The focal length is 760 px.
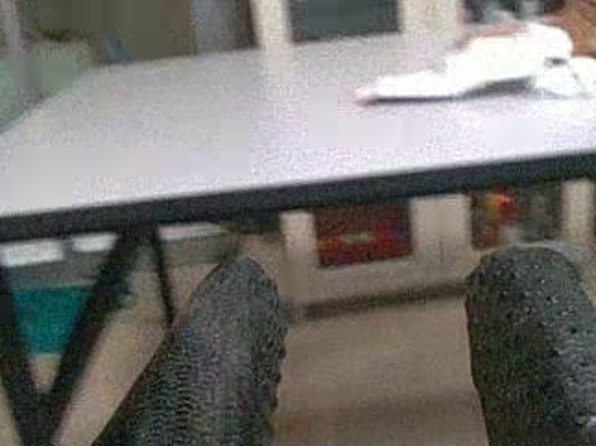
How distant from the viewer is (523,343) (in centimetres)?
7.7

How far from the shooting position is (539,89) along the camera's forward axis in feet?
2.326

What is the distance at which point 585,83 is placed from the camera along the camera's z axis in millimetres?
683

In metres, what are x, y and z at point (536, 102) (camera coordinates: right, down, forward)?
(0.215, -0.110, 0.673)

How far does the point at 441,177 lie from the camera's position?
0.542 meters

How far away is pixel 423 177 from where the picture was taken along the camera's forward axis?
21.30 inches

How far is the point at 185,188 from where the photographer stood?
1.815ft

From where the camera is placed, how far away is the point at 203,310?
0.085m

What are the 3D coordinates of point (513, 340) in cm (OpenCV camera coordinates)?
(2.3, 1.3, 7.9)

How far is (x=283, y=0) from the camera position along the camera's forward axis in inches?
57.07

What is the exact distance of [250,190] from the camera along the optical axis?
54.3 cm

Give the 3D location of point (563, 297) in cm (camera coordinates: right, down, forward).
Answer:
(2.9, 0.8, 8.1)
